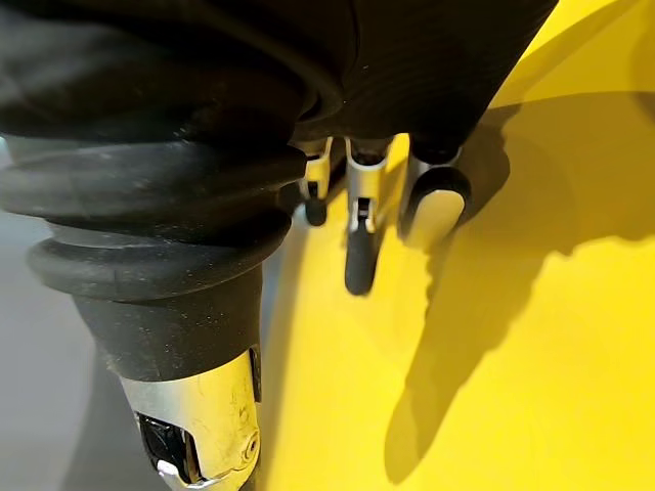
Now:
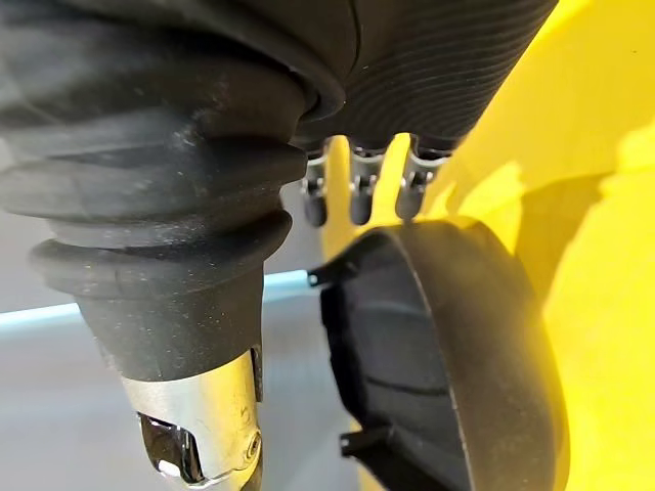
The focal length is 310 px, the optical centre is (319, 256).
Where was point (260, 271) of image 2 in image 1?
on the gripper
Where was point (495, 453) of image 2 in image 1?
out of view
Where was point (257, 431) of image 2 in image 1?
on the gripper
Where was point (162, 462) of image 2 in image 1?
on the gripper
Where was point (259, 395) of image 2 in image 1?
on the gripper
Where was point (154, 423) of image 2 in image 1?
on the gripper
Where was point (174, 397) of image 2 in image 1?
on the gripper
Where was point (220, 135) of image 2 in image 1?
on the gripper
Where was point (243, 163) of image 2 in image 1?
on the gripper
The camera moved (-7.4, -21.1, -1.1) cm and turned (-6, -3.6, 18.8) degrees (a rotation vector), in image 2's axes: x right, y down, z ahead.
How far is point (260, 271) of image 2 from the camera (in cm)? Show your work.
In image 1: it moves with the camera, so can't triangulate
Depth ≈ 7.3 cm
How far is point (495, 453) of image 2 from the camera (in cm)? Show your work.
In image 1: out of view, so can't triangulate
Depth ≈ 12.3 cm
